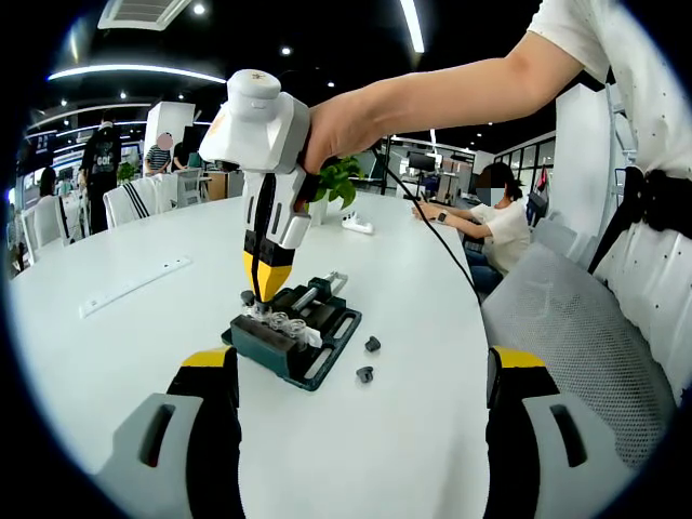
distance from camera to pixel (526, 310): 0.272 m
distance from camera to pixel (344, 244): 0.621 m
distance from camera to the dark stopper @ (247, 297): 0.225 m
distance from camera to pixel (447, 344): 0.287 m
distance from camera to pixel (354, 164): 0.698 m
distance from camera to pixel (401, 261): 0.562 m
